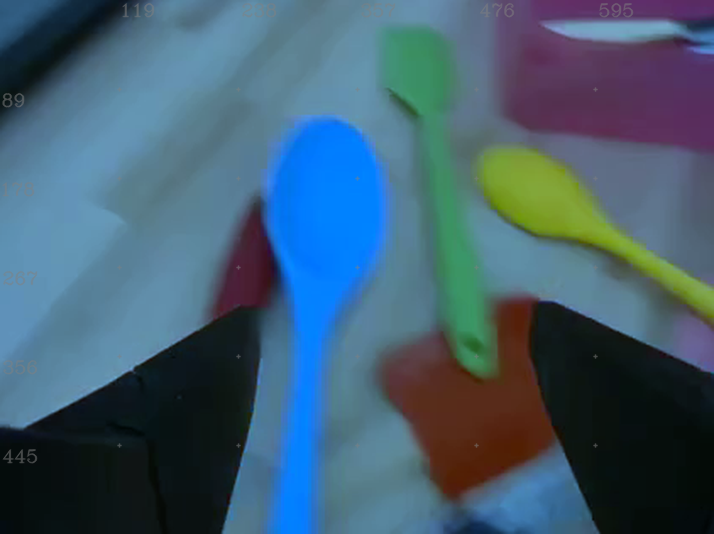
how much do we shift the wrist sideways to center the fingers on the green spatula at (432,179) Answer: 2.9 centimeters to the right
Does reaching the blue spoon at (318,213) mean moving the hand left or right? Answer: left
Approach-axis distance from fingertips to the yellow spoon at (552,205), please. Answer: roughly 15.7 centimeters
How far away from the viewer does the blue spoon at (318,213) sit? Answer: roughly 24.7 centimeters
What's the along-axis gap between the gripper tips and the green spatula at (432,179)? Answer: roughly 16.7 centimeters
